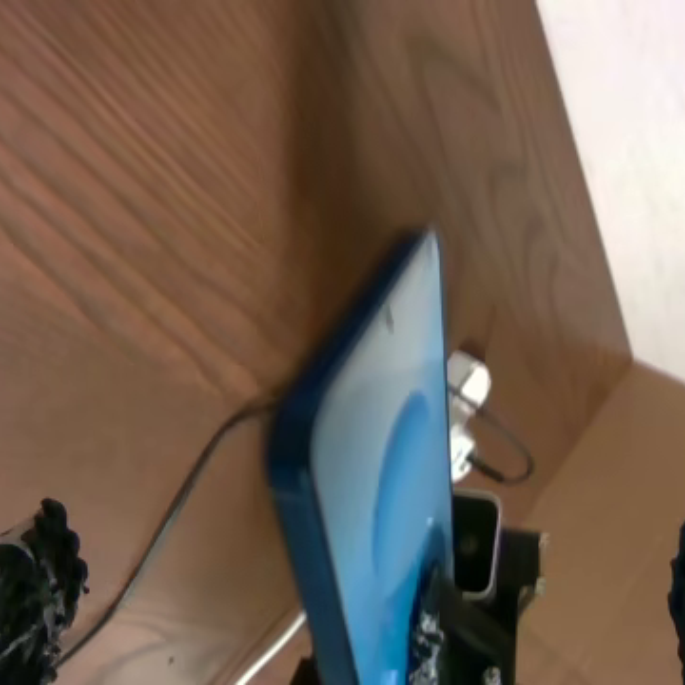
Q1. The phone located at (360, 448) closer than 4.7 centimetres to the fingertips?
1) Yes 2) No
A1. 1)

